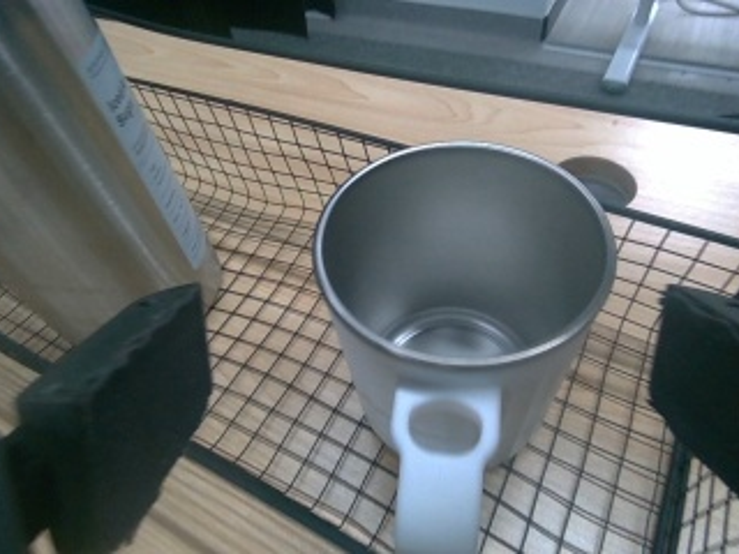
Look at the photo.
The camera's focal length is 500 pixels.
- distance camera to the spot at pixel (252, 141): 35.9 centimetres
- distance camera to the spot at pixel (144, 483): 7.1 centimetres
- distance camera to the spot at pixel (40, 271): 20.0 centimetres
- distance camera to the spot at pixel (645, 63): 146.0 centimetres
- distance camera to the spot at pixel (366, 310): 20.5 centimetres
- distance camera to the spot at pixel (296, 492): 20.6 centimetres
